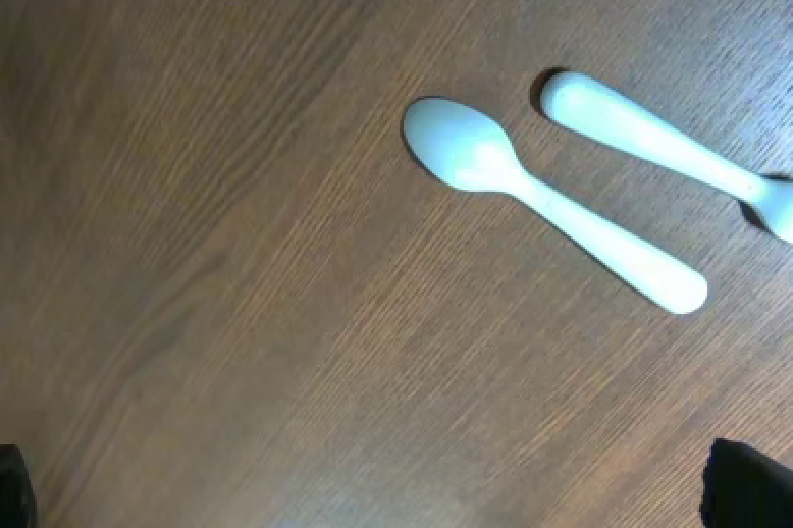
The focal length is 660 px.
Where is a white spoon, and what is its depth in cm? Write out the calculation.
Location: (459, 141)
Endpoints: (406, 115), (707, 287)
Size in pixels = sqrt((707 - 406)**2 + (287 - 115)**2) = 347 px
Actual size ~ 15.7 cm
Distance = focal length * actual size / size in pixels = 660 * 15.7 / 347 = 29.9 cm
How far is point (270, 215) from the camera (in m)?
0.314
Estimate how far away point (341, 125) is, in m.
0.295
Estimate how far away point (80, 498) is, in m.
0.387
